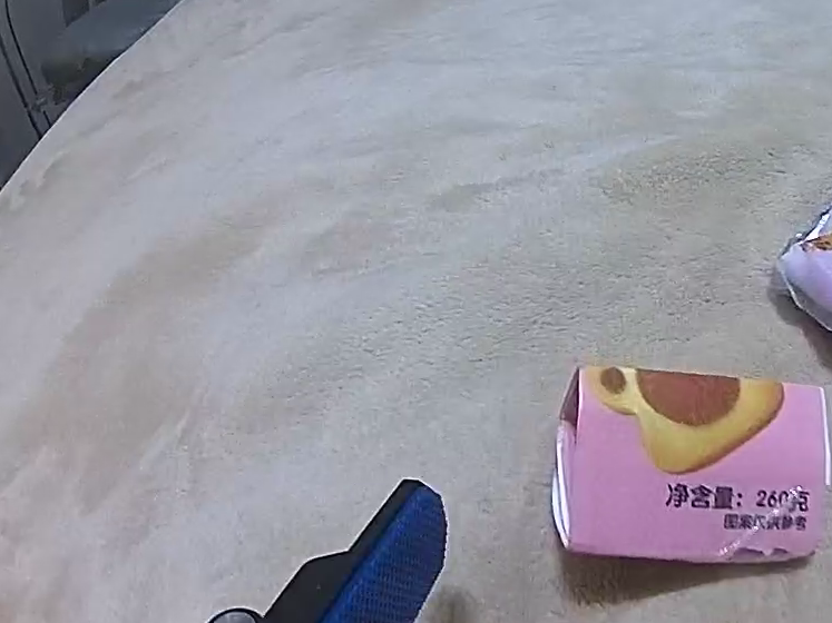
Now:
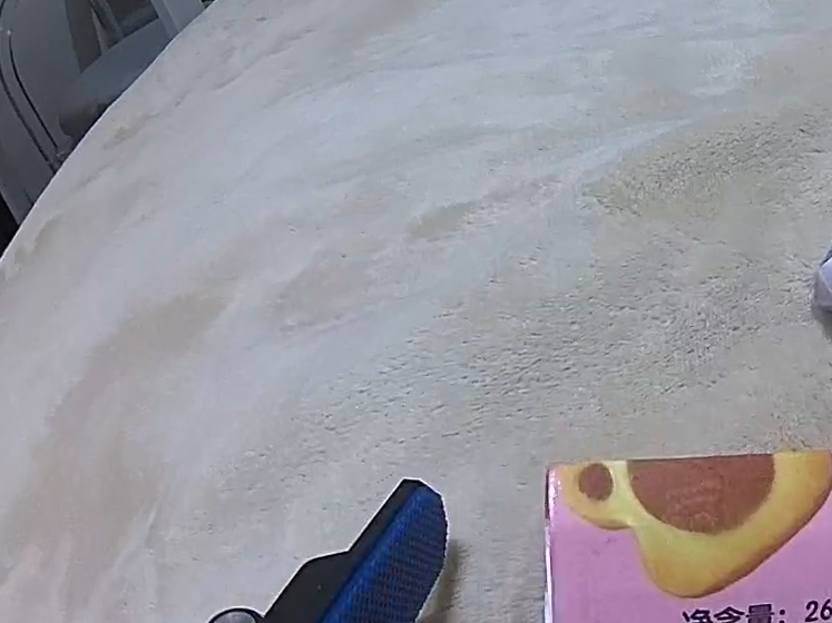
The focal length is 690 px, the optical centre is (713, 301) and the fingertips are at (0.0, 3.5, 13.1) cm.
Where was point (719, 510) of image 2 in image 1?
[699, 411]
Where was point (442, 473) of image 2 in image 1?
[468, 391]
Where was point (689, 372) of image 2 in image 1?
[669, 329]
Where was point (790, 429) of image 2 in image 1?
[748, 374]
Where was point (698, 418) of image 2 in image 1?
[676, 362]
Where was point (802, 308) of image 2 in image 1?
[760, 291]
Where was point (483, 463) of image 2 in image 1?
[502, 385]
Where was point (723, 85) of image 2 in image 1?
[706, 109]
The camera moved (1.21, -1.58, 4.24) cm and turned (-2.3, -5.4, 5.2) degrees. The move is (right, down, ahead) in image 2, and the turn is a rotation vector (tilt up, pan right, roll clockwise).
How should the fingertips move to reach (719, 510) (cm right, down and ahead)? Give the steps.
In image 1: (699, 411)
Lens distortion: small
With the camera's turn undone = (699, 411) rotated by (2.3, 5.4, -5.2) degrees = (773, 381)
Parallax in y = 381 − 510 = -129 px
Pixels from centre = 381 − 301 = 80 px
Depth = (focal length × move down − pixels from centre × move ahead) / parallax = (690 × (-1.58) − 80 × 4.24) / (-129) = (-1090.2 − 339.2) / (-129) = -1429.4 / (-129) = 11.1 cm
Right of the camera = (x − centre x) × depth / focal length = (719 − 713) × 11.1 / 690 = 0.1 cm
Down from the camera = (y − centre y) × depth / focal length = (510 − 301) × 11.1 / 690 = 3.4 cm
From the fingertips = (right, down, depth) − fingertips = (0.1, 3.4, 11.1) − (0.0, 3.5, 13.1) = (0.1, -0.1, -2.0) cm
Would closing now pinch that exact spot? yes
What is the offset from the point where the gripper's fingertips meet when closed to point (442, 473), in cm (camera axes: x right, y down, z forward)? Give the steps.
In image 1: (468, 391)
Lens distortion: large, but it has little effect on this depth
With the camera's turn undone = (468, 391) rotated by (2.3, 5.4, -5.2) degrees = (548, 379)
Parallax in x = 548 − 442 = 106 px
Pixels from centre = 548 − 713 = -165 px
Depth = (focal length × move right − pixels from centre × move ahead) / parallax = (690 × 1.21 − (-165) × 4.24) / 106 = (834.9 − (-699.6)) / 106 = 1534.5 / 106 = 14.5 cm
Right of the camera ≈ -6.1 cm
Down from the camera ≈ 3.9 cm
From the fingertips = (right, down, depth) − fingertips = (-6.1, 3.9, 14.5) − (0.0, 3.5, 13.1) = (-6.1, 0.4, 1.4) cm
Would closing now pinch that exact spot? no
